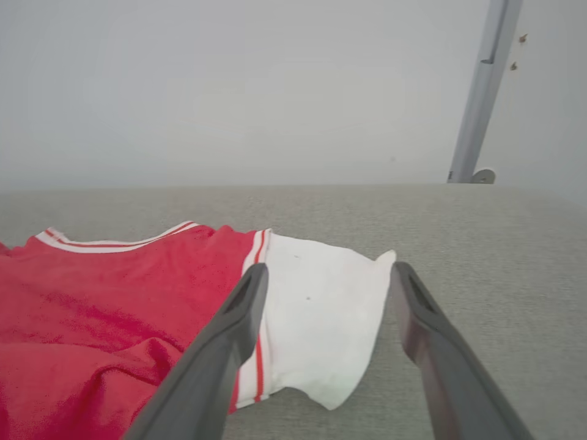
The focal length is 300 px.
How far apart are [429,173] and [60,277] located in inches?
20.63

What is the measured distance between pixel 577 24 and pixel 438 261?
1.516 ft

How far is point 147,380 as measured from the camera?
0.598 feet

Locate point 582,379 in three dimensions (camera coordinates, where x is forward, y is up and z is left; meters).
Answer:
(0.172, -0.103, -0.185)

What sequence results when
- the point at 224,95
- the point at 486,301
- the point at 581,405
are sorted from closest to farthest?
the point at 581,405
the point at 486,301
the point at 224,95

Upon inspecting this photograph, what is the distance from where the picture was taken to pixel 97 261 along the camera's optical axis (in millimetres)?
294

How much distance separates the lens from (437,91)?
43.6 centimetres

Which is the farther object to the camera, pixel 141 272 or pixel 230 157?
pixel 230 157

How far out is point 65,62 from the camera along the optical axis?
0.475 meters

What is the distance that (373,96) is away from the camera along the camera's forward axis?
0.454 m

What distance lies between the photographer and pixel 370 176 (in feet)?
1.771

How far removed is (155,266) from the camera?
11.26 inches

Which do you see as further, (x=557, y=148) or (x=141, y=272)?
(x=557, y=148)

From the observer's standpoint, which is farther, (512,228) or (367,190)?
(367,190)

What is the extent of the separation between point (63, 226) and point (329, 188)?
0.328 metres

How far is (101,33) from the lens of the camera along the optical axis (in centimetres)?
44.2

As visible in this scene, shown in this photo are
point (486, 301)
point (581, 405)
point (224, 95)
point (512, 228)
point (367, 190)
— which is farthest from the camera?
point (224, 95)

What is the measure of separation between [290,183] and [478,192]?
0.324 m

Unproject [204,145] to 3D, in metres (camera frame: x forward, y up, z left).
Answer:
(0.541, 0.128, 0.153)

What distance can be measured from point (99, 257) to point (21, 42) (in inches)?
15.93

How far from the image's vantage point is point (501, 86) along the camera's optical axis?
46.7cm

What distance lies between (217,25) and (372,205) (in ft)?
1.068

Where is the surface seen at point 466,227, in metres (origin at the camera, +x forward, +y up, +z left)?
(0.290, -0.008, -0.174)
